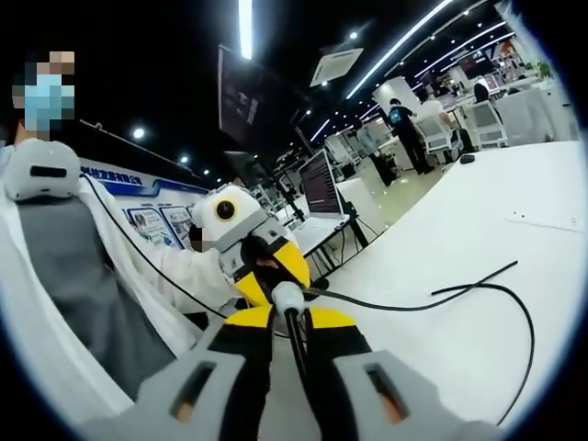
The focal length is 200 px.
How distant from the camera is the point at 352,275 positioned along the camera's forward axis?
594mm

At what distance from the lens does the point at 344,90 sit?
451.1 centimetres

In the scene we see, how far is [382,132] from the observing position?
504.1 cm

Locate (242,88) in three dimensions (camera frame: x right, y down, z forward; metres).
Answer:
(-0.187, -0.477, 0.557)

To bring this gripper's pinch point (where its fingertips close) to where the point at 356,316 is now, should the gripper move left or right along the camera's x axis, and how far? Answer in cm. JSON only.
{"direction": "right", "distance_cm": 14.9}

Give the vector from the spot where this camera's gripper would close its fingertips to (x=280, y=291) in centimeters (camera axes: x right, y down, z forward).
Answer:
(-1.4, -1.3, 0.4)

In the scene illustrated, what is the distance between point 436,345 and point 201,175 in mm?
5443

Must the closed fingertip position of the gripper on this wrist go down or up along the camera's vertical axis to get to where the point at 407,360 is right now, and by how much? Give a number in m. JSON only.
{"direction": "down", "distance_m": 0.179}

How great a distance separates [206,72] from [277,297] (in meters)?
2.967

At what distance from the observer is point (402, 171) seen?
3.984 meters

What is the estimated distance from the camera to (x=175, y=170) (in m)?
3.614

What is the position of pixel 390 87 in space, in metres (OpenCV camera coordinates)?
(3.169, -4.408, 4.645)

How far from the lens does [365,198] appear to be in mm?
2060

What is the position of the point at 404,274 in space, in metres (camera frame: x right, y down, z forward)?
(0.289, 0.138, 0.437)

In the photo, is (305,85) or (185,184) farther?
(185,184)

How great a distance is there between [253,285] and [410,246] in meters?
0.522

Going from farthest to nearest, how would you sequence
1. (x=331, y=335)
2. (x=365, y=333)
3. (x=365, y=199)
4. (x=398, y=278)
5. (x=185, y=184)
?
(x=185, y=184)
(x=365, y=199)
(x=398, y=278)
(x=365, y=333)
(x=331, y=335)

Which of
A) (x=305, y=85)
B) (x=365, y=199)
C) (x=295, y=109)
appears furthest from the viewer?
(x=305, y=85)

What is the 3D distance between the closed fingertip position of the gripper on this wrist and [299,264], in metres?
0.072

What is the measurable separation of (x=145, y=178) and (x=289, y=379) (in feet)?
12.068

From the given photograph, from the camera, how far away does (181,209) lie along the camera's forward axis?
3.216m

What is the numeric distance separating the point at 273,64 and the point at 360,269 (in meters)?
3.219

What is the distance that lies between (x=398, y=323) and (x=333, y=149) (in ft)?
18.775

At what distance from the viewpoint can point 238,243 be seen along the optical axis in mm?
211

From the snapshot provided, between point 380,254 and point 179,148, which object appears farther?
point 179,148

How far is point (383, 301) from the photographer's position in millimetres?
403

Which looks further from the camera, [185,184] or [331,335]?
[185,184]
